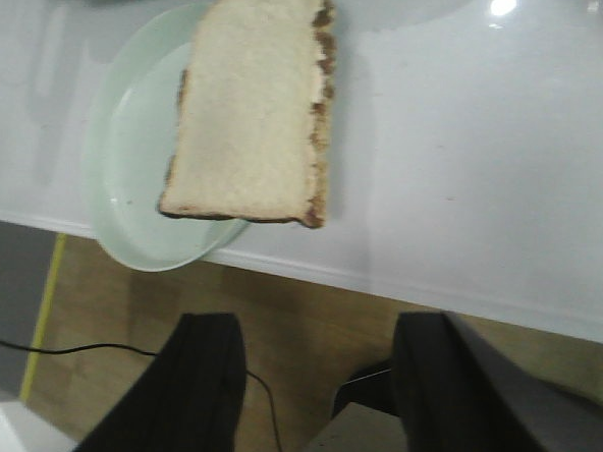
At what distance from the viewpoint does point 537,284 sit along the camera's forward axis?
0.215 m

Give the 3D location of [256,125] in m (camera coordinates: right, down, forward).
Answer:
(-0.024, -0.054, 0.269)

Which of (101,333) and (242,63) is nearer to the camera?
(242,63)

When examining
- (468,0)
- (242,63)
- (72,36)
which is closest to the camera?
(468,0)

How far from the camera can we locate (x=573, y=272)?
0.683 feet

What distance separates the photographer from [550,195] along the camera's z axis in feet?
0.716

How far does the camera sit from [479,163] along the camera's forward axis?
0.238m

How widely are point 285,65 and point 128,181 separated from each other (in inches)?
6.88

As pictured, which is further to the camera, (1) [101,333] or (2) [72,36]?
(1) [101,333]

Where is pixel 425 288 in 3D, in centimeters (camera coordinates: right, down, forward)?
(6.0, 3.0, 24.3)

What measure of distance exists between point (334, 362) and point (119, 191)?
34.01 inches

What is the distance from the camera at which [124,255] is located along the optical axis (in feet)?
1.141

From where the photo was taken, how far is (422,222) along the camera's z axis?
0.815 feet

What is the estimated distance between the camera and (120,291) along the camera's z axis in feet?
5.387

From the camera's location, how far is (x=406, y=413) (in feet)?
0.325

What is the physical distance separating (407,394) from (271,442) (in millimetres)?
1237

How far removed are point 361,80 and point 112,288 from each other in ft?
5.116

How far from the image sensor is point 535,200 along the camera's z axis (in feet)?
0.726

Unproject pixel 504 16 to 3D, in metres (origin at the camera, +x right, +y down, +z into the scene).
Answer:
(0.099, -0.102, 0.244)

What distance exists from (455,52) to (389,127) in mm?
49

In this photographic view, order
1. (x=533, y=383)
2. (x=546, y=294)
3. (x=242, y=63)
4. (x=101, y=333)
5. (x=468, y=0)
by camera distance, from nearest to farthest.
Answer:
(x=533, y=383)
(x=546, y=294)
(x=468, y=0)
(x=242, y=63)
(x=101, y=333)

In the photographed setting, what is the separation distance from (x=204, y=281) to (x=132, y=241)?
1.098 metres

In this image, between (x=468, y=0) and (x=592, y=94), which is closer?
(x=592, y=94)
